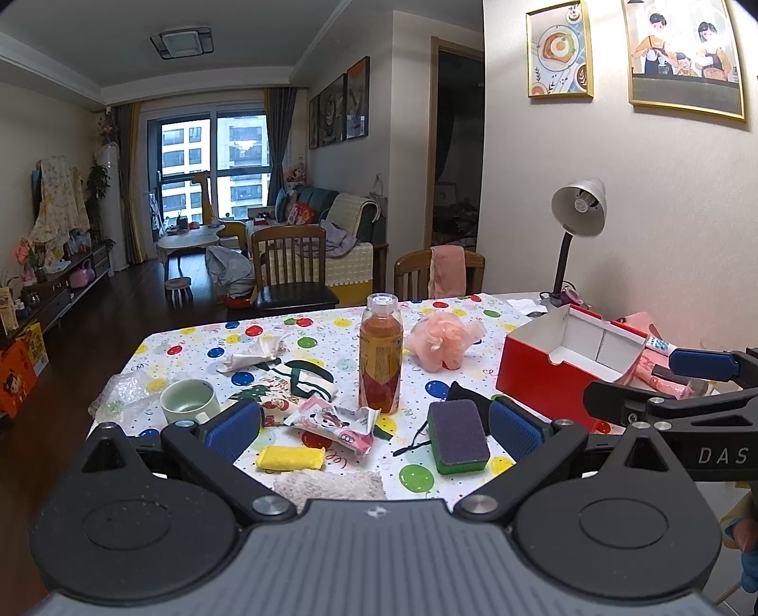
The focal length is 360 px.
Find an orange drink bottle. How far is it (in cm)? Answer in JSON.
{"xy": [380, 353], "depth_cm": 49.4}
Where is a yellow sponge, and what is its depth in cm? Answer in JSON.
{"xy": [290, 457], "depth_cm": 41.3}
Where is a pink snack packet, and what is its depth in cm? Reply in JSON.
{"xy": [332, 424], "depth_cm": 46.4}
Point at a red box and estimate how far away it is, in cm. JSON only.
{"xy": [540, 375], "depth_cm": 51.8}
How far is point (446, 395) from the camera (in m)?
0.584
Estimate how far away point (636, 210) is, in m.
0.776
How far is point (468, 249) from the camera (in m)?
3.518
